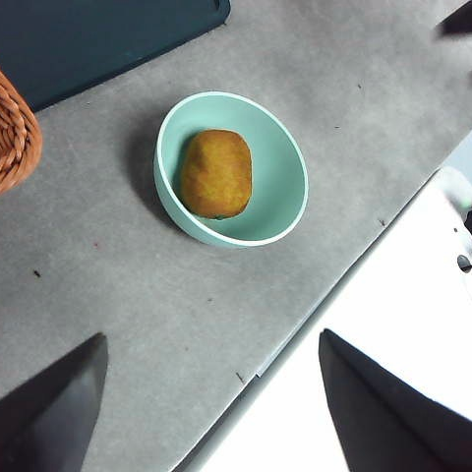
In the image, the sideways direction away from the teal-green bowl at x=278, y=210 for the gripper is left.
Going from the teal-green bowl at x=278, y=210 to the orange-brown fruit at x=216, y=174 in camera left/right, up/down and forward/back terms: 4.8 centimeters to the left, 2.5 centimeters up and 2.1 centimeters back.
